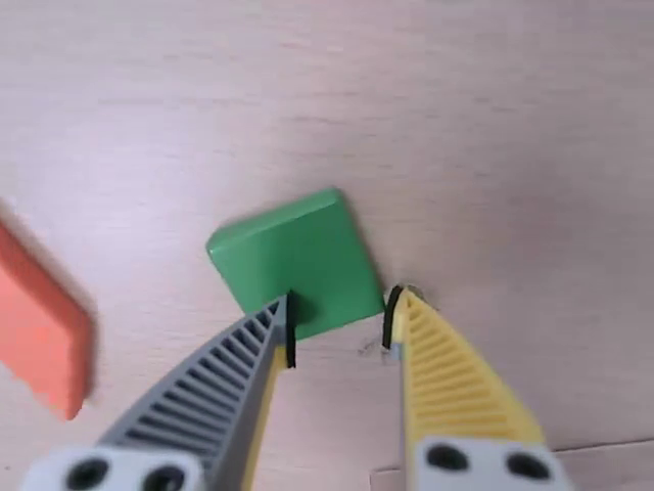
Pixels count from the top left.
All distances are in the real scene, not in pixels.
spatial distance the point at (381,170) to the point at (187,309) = 6.2 cm
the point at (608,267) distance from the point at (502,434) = 5.6 cm
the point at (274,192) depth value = 10.5 cm
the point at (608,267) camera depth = 11.2 cm
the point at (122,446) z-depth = 7.7 cm
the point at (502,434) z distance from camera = 8.0 cm
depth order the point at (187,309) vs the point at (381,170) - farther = the point at (187,309)
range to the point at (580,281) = 11.4 cm
